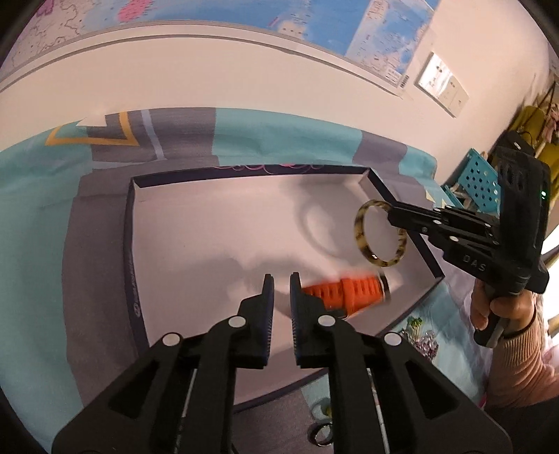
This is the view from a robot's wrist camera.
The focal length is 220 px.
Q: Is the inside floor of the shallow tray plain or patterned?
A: Plain
Q: How far is it from the spot seen at (349, 290) over to the shallow dark-rimmed box seen at (210, 227)? I need it in millimeters. Roughly is fine.
A: approx. 123 mm
Q: The shallow dark-rimmed box seen at (210, 227) or the spot at pixel (281, 139), which one's closer?
A: the shallow dark-rimmed box seen at (210, 227)
Q: Give the depth of the spot at pixel (278, 316) relative to the camera. I need it in millimeters. Roughly is fine.
A: approx. 152 mm
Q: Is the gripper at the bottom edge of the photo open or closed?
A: The gripper is open, with a gap between its two jaws.
Q: What's the camera's distance to the spot seen at (349, 290)? I need it in millimeters. Roughly is fine.
A: approx. 131 mm
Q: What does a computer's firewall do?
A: Blocks unwanted network traffic
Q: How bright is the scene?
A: Bright and well lit
